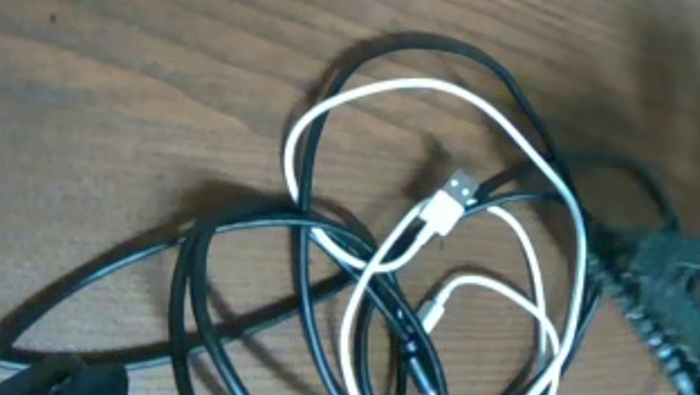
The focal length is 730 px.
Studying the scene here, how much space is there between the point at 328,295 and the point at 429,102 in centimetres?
9.6

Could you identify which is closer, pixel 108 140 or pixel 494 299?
pixel 108 140

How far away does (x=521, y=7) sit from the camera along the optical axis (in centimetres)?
35.2

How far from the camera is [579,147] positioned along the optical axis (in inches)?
14.59

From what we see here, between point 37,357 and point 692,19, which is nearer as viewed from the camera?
point 37,357

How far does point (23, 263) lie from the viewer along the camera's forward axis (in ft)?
0.800

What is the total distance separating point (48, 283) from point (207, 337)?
0.053 metres

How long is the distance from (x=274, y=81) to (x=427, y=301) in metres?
0.114

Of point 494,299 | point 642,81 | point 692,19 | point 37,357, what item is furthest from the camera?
point 692,19

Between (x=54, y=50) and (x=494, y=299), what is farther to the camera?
(x=494, y=299)

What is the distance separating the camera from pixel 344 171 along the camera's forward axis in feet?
0.986

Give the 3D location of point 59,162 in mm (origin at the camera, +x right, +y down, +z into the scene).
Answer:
(-93, -12, 249)

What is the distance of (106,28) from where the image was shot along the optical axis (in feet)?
0.839

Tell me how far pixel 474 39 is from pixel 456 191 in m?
0.075

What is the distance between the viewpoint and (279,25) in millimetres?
287

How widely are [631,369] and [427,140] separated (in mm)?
179

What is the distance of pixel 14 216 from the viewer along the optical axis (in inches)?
9.54

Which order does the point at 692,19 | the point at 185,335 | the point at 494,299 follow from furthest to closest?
the point at 692,19 → the point at 494,299 → the point at 185,335

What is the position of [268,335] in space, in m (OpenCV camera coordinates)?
(-0.029, 0.051, 0.284)

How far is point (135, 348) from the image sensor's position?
0.855ft

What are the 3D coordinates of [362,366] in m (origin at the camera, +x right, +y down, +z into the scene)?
(0.006, 0.068, 0.301)

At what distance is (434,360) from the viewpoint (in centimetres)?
30.7

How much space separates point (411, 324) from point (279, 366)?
56mm
